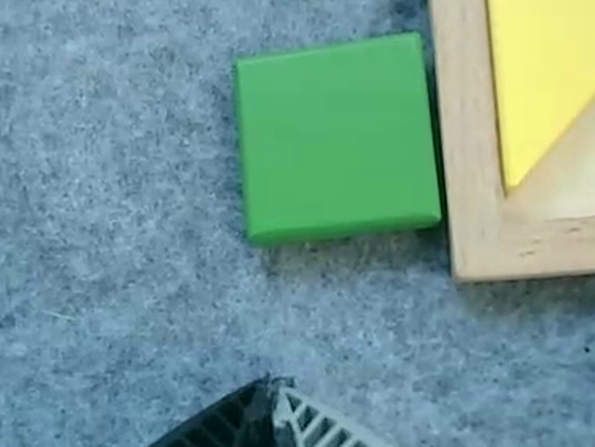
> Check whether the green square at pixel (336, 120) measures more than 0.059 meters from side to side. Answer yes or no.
no
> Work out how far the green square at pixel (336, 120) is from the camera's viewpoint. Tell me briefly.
About 0.124 meters from the camera.
